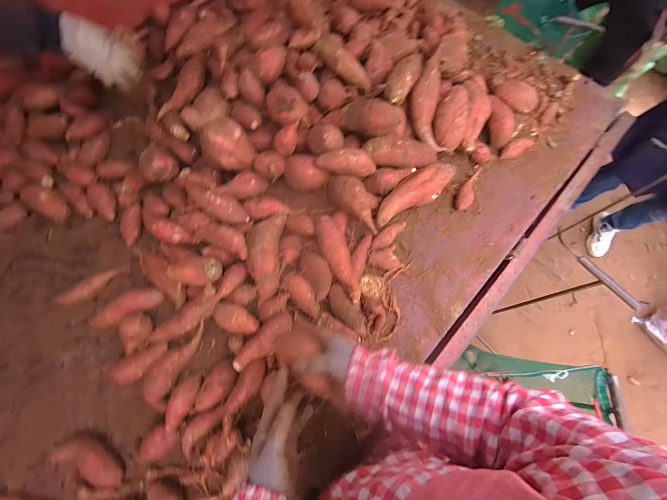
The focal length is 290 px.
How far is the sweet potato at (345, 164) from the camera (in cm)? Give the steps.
Opposite edges: (316, 158), (376, 167)
True size ≈ 14.0 cm
Apparent size = √((376 - 316)² + (167 - 158)²) = 61 px
Distance from the camera = focal length × true size / apparent size = 290 × 14.0 / 61 = 66.6 cm
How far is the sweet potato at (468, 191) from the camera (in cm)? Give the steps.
Opposite edges: (476, 167), (466, 209)
True size ≈ 11.2 cm
Apparent size = √((476 - 466)² + (209 - 167)²) = 43 px
Distance from the camera = focal length × true size / apparent size = 290 × 11.2 / 43 = 75.5 cm
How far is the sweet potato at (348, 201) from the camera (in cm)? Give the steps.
Opposite edges: (326, 194), (376, 229)
True size ≈ 14.5 cm
Apparent size = √((376 - 326)² + (229 - 194)²) = 61 px
Distance from the camera = focal length × true size / apparent size = 290 × 14.5 / 61 = 68.9 cm
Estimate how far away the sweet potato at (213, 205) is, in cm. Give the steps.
Opposite edges: (185, 189), (249, 220)
True size ≈ 15.8 cm
Apparent size = √((249 - 185)² + (220 - 189)²) = 71 px
Distance from the camera = focal length × true size / apparent size = 290 × 15.8 / 71 = 64.5 cm
